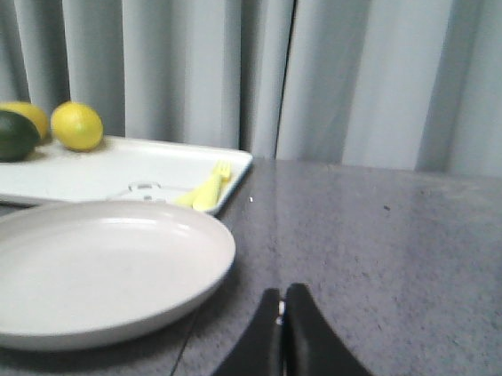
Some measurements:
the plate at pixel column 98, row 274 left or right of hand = left
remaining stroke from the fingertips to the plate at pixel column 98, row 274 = 8 in
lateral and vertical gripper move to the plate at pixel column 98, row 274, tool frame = left: 6 in / down: 4 in
